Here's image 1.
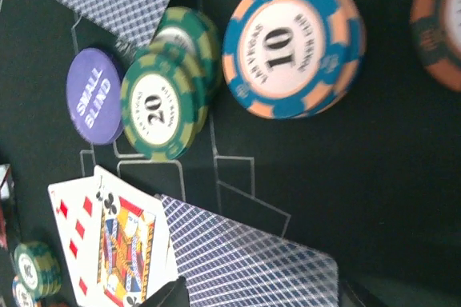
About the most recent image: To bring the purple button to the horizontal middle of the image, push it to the right.
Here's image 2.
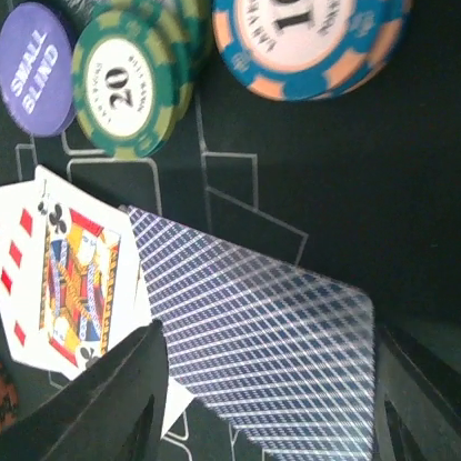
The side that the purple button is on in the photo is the left.
